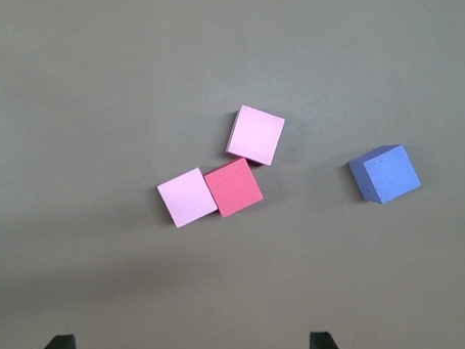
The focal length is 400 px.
Operator: From which side of the photo should a sideways-moving cover start so that the red block at (x=234, y=187) stays visible longer than the purple block at (x=384, y=173), right or left?
Robot: right
Operator: With pixel x growing to the right, is the x of the purple block at (x=384, y=173) minus the x of the red block at (x=234, y=187) positive or negative?
Robot: positive
